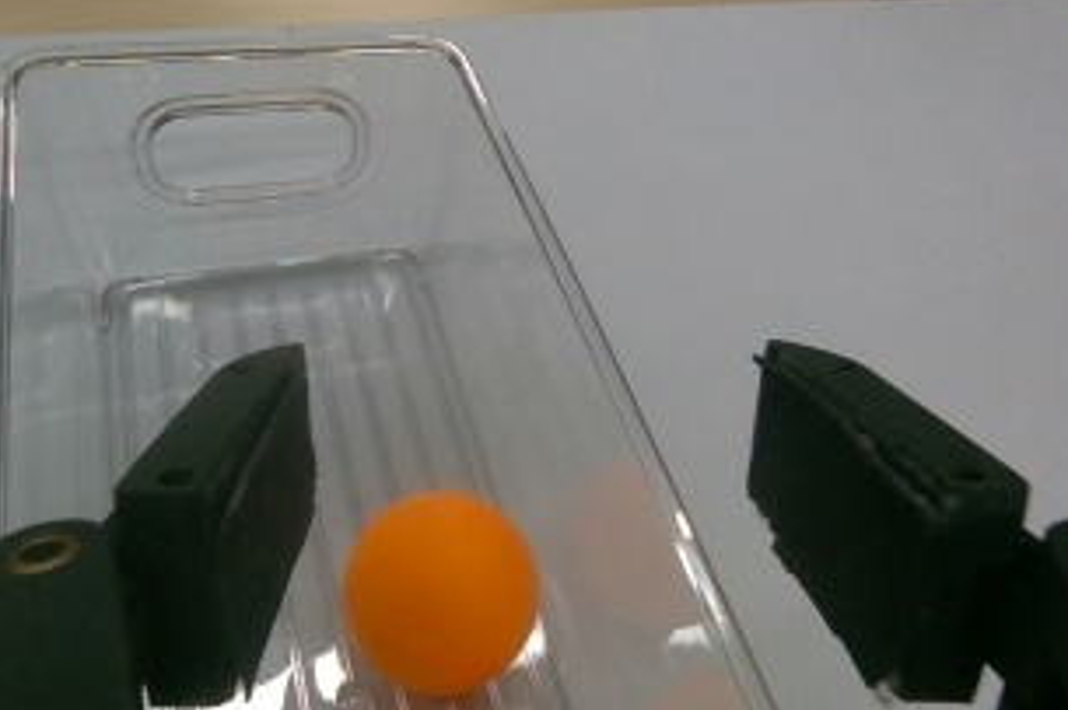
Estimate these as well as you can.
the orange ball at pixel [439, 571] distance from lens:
6 inches
